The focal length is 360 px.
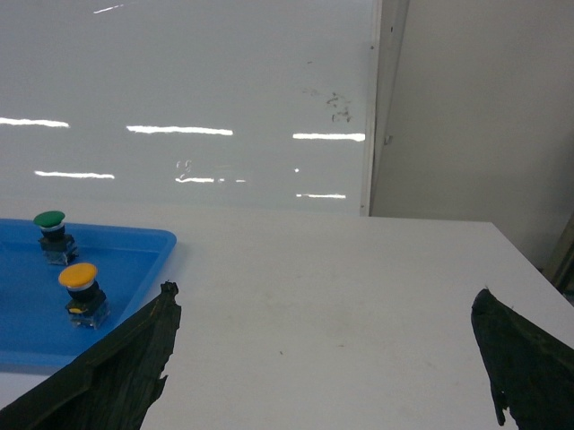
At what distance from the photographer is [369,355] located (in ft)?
1.415

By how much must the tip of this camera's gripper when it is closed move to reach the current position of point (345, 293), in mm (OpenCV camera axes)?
(71, 77, 423)

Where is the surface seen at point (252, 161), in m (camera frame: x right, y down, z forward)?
(-0.077, -0.126, 0.721)

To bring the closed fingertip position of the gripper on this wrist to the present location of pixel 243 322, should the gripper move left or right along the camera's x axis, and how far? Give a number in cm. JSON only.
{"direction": "left", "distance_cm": 7.0}

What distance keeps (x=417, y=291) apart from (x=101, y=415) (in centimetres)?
52.4

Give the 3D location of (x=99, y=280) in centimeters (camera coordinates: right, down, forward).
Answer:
(-27.0, 7.9, 50.8)

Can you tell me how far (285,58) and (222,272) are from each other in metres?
0.429

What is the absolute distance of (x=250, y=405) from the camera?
1.211ft

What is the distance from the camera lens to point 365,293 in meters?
0.526

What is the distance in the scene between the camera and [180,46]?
0.679m

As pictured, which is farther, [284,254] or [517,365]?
[284,254]

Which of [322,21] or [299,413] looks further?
[322,21]

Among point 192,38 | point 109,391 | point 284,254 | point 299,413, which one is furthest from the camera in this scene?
point 192,38

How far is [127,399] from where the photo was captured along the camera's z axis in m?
0.076

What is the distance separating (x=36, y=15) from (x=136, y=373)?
0.846 m

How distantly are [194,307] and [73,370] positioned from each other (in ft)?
1.409

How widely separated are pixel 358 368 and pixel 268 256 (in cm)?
23.7

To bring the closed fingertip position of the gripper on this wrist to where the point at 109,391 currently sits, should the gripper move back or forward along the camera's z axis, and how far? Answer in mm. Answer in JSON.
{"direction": "back", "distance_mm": 32}

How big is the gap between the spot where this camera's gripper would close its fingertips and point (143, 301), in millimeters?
407

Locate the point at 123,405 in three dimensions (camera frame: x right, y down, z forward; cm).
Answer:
(-3.4, 3.7, 7.4)

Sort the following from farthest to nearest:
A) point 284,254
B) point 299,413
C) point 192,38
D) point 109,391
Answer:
1. point 192,38
2. point 284,254
3. point 299,413
4. point 109,391

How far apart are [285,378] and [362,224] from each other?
14.63 inches

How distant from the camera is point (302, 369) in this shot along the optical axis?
410mm

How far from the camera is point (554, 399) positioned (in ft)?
0.240

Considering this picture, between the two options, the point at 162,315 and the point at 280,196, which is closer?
the point at 162,315

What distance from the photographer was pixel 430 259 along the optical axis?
0.609 m

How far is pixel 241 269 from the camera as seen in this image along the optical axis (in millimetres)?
557
